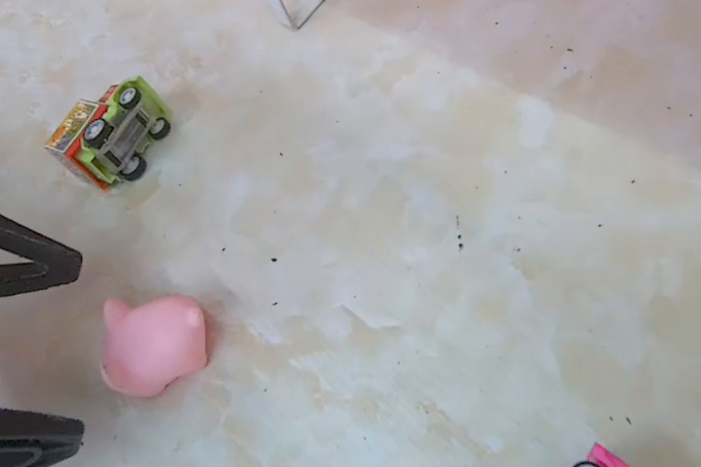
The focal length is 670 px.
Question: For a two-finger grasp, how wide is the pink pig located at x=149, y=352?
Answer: 4.1 cm.

